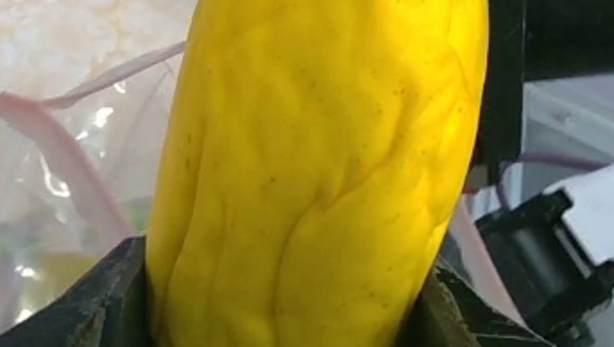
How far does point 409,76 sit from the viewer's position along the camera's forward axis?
9.9 cm

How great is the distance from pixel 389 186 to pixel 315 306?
21mm

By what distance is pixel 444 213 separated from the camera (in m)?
0.113

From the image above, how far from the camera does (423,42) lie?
9.9cm

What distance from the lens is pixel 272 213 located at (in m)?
0.109

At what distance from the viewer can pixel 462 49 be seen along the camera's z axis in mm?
103

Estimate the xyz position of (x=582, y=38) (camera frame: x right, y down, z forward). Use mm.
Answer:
(69, -34, 195)

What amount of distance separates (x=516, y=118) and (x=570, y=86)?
0.594 metres

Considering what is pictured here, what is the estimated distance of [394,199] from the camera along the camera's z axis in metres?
0.106

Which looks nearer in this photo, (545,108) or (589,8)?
(589,8)

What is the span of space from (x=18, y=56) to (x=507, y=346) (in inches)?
20.35

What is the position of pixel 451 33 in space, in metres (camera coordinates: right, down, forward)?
(0.019, -0.018, 0.101)

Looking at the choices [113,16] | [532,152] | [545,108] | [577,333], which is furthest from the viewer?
[545,108]

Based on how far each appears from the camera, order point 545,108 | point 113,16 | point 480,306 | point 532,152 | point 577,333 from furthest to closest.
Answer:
point 545,108 > point 532,152 > point 113,16 > point 577,333 > point 480,306

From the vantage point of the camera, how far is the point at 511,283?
0.419 meters

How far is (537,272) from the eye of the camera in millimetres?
417

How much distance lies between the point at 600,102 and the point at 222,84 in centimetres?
71.7

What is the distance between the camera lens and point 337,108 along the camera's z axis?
0.101 metres

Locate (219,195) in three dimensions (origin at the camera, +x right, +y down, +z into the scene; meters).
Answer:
(-0.013, 0.003, 0.111)

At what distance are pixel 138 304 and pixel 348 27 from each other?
5.5 centimetres

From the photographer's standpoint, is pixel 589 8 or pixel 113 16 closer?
pixel 589 8

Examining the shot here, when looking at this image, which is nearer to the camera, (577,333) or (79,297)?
(79,297)
